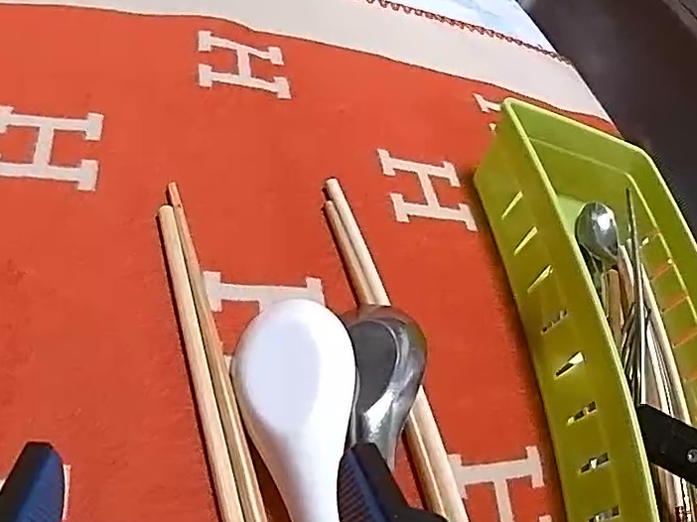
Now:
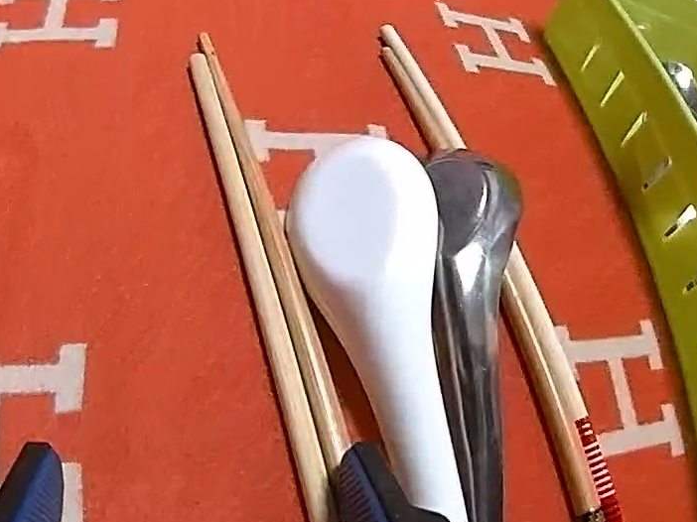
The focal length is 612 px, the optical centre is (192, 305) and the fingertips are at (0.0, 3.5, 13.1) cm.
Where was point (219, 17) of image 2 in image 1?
[187, 163]
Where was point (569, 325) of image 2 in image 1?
[462, 452]
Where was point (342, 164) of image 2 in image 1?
[279, 327]
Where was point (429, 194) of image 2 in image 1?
[348, 355]
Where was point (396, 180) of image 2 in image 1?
[322, 345]
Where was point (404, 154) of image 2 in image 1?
[330, 318]
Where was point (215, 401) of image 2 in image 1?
[170, 513]
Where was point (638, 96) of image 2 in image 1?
[547, 251]
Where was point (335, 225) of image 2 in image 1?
[270, 381]
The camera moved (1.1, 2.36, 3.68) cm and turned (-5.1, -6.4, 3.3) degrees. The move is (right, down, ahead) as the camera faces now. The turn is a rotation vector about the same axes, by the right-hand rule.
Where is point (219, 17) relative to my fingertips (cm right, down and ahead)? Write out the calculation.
In image 1: (187, 163)
Lens distortion: too large to triangulate
Estimated depth ≈ 20.1 cm
Right of the camera ≈ 1.0 cm
Down from the camera ≈ -10.3 cm
From the fingertips = (right, down, depth) - fingertips = (1.0, -10.3, 20.1) - (0.0, 3.5, 13.1) = (1.0, -13.8, 7.0) cm
Would closing now pinch that exact spot? no
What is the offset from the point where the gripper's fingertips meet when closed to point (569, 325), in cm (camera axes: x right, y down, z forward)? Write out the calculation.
In image 1: (462, 452)
Lens distortion: too large to triangulate
Estimated depth ≈ 15.6 cm
Right of the camera ≈ 11.1 cm
Down from the camera ≈ 0.6 cm
From the fingertips = (right, down, depth) - fingertips = (11.1, 0.6, 15.6) - (0.0, 3.5, 13.1) = (11.1, -2.9, 2.5) cm
Would closing now pinch that exact spot? no
